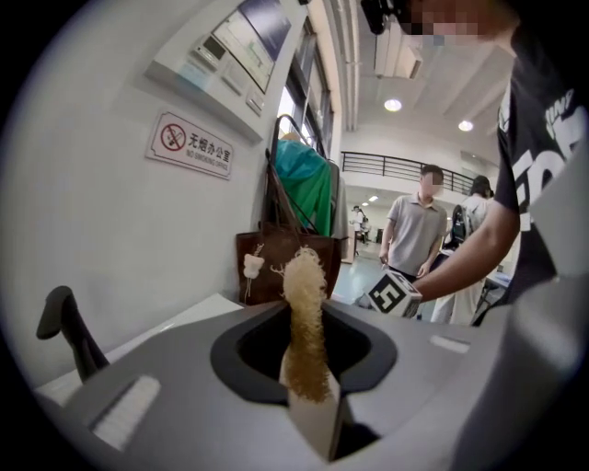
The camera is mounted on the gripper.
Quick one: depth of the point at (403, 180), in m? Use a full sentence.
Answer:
The camera sees the point at (403, 180) at a depth of 4.252 m.
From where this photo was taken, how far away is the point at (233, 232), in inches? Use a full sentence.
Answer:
The camera sees the point at (233, 232) at a depth of 18.3 in.
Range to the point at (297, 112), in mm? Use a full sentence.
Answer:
The distance from the camera to the point at (297, 112) is 1397 mm.
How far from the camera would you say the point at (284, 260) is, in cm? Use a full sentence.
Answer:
The estimated depth of the point at (284, 260) from the camera is 45.7 cm.
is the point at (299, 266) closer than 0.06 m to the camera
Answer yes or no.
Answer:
no
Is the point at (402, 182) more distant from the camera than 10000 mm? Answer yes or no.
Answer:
no
